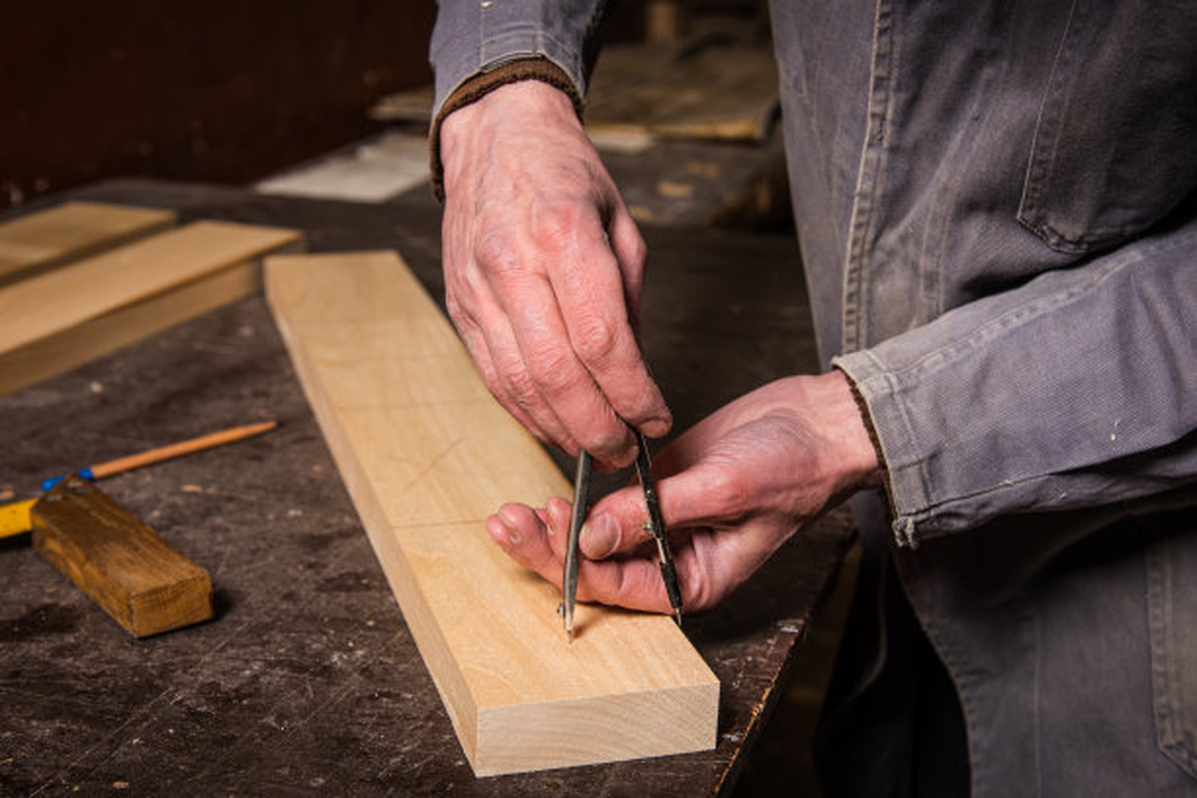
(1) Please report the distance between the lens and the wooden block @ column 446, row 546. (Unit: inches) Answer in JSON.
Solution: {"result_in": 31.2}
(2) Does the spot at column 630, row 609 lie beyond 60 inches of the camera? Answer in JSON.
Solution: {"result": false}
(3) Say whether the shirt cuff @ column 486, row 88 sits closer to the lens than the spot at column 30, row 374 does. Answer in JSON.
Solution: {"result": true}
